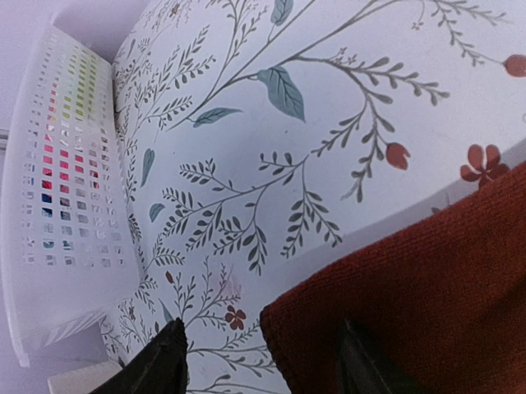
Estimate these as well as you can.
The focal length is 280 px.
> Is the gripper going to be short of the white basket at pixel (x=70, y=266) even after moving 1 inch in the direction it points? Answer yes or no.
Yes.
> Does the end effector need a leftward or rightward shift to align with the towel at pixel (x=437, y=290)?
Right, I think.
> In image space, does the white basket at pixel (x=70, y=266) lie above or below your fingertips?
In the photo, the white basket at pixel (x=70, y=266) is above the fingertips.
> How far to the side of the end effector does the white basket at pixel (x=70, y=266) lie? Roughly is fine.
Looks like 12 centimetres left.
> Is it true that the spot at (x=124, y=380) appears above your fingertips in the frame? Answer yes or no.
No.
